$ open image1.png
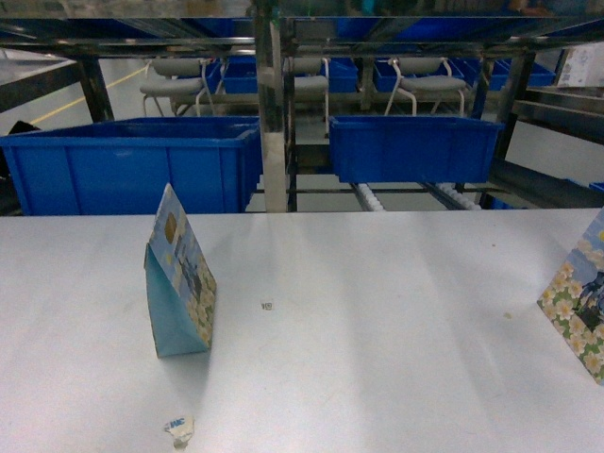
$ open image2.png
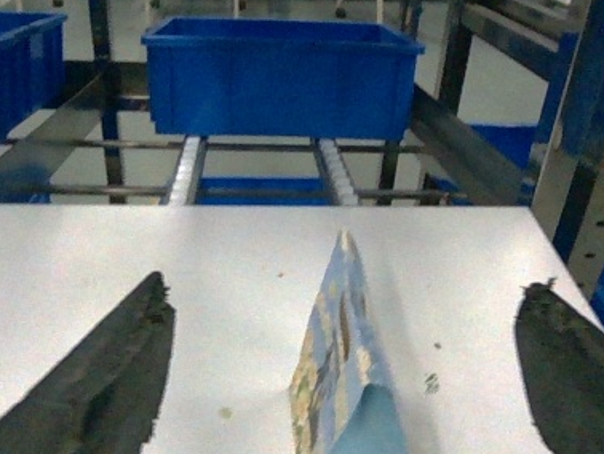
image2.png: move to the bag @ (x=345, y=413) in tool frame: right by 2 cm, then down by 21 cm, then forward by 14 cm
